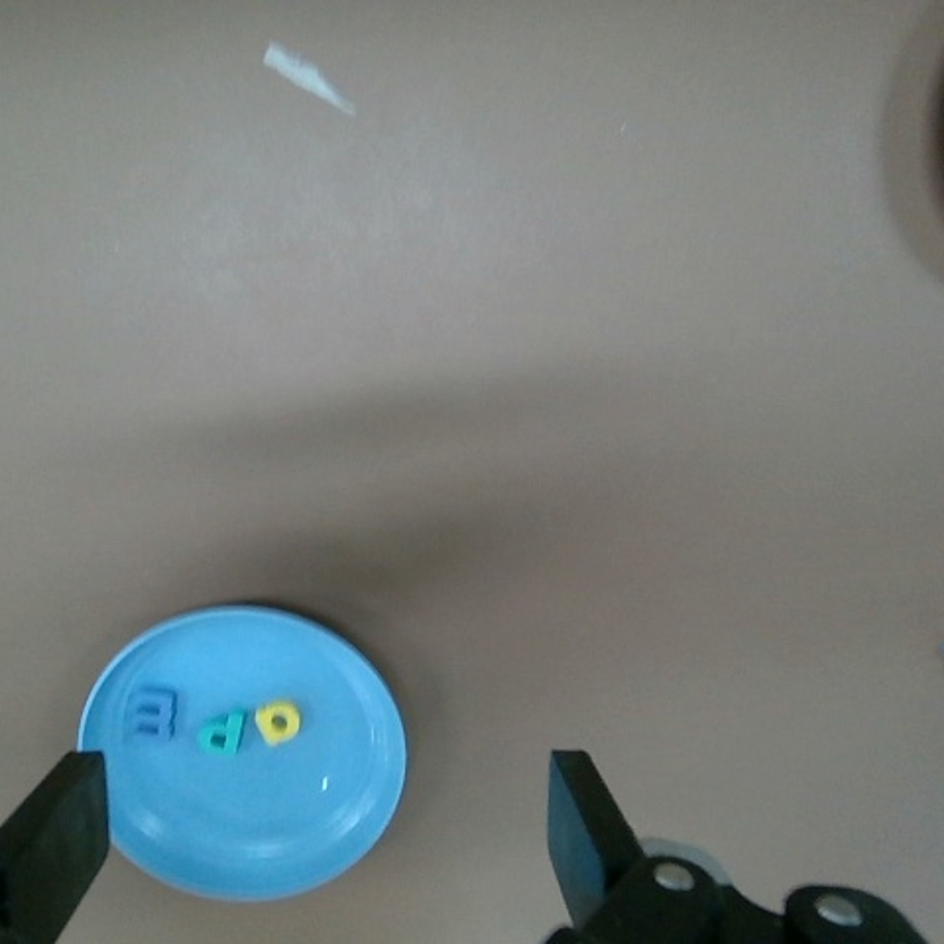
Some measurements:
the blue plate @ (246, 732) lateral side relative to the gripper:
Left
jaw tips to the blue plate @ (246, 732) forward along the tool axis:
30.2cm
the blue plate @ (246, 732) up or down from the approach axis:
Down
